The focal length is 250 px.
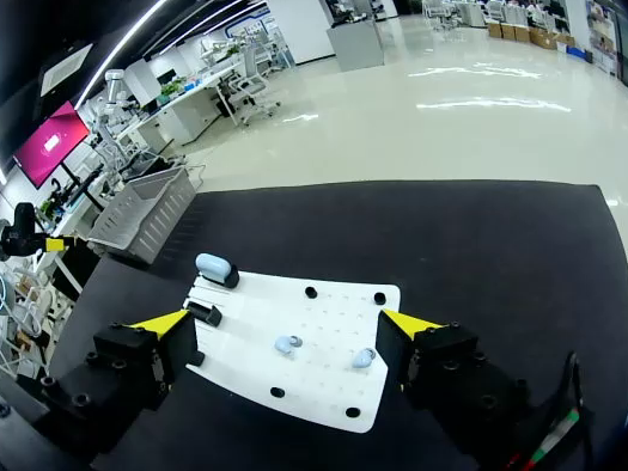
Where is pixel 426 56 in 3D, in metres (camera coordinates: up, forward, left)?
(2.733, 2.919, -1.819)

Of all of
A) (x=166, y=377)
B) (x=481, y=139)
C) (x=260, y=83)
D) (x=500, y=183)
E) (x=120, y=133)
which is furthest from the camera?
(x=120, y=133)

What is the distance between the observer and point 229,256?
1.264 feet

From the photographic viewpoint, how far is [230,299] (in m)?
0.324

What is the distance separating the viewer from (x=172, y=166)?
2715mm

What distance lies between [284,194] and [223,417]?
36.3 cm

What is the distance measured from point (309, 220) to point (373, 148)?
1.628 metres

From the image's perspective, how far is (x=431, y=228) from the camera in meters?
0.299

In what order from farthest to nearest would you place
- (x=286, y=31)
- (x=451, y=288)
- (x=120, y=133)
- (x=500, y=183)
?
(x=286, y=31) > (x=120, y=133) > (x=500, y=183) > (x=451, y=288)

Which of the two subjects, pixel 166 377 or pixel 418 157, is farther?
pixel 418 157

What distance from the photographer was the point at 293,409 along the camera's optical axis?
211 mm

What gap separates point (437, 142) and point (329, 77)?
8.701 ft

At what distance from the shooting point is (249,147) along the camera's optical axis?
8.446ft

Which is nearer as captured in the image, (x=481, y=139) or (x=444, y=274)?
(x=444, y=274)

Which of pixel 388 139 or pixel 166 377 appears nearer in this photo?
pixel 166 377

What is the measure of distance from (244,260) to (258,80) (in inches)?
129.49

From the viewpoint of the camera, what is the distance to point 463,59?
256.4 cm

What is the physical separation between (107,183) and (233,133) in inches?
71.08

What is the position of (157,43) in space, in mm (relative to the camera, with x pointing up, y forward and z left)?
(4518, 3769, 3578)

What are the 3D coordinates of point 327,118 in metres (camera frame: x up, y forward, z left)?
(1.194, 2.409, -0.150)

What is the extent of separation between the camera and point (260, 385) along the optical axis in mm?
236

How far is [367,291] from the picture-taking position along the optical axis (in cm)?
27.4

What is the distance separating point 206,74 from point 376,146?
3.770 metres
